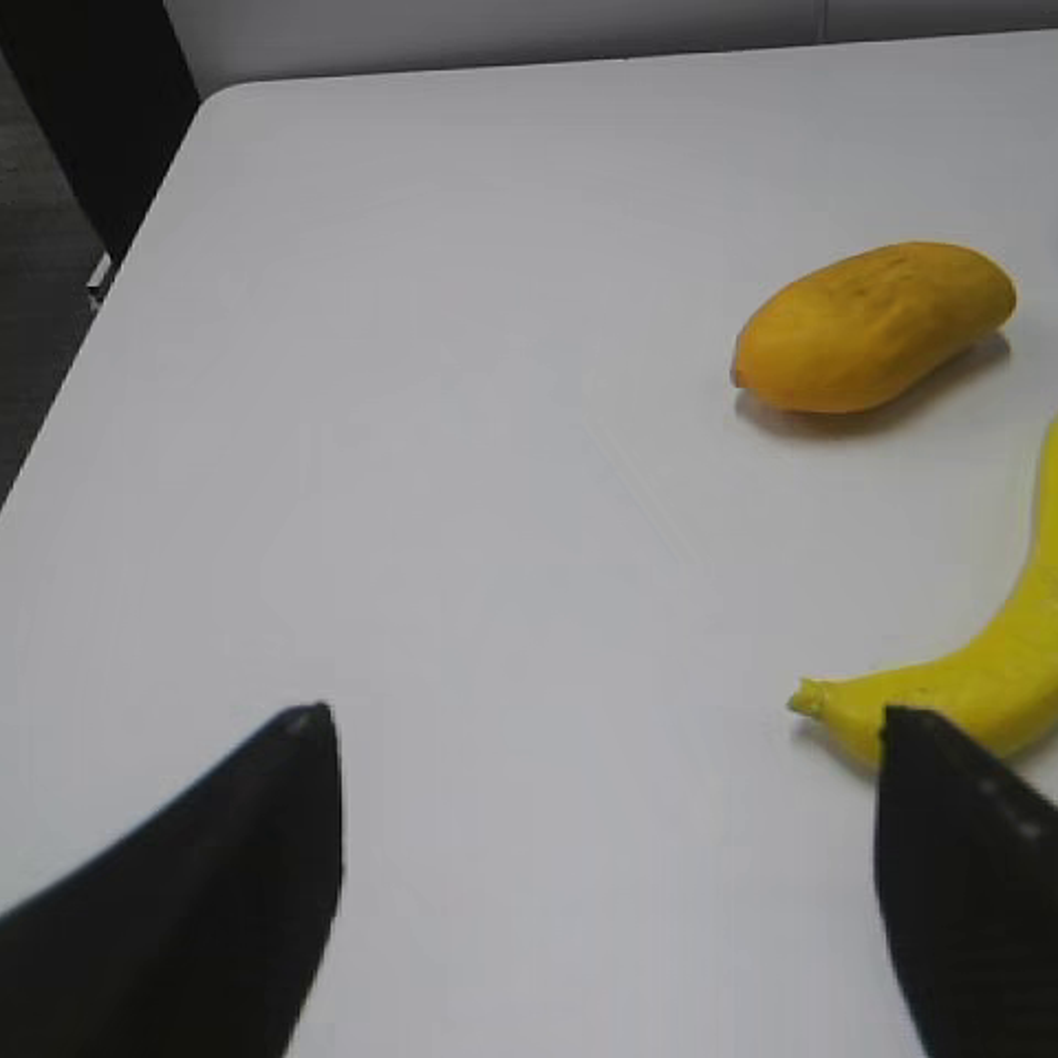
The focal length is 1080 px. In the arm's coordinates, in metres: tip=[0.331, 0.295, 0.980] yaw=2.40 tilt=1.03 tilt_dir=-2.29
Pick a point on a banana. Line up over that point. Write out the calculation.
Banana: pixel (1034, 607)
Where the gripper would land: below the image
Offset right in the image ≈ 0.136 m
Offset up in the image ≈ 0.137 m
Image right, in the arm's axes = (cos(yaw), sin(yaw)) = (cos(2.40), sin(2.40)) = (-0.737, 0.675)
Image up, in the arm's axes = (-sin(yaw), cos(yaw)) = (-0.675, -0.737)
Move = offset right × image right + offset up × image up = 0.136 × (-0.737, 0.675) + 0.137 × (-0.675, -0.737) = (-0.193, -0.009) m
Goal = tip + move = (0.331, 0.295) + (-0.193, -0.009) = (0.138, 0.286) m
Distance to move = √((-0.193)² + (-0.009)²) = 0.193 m
Lined up before the move (within 0.02 m)? 0.193 ≥ 0.02, so no
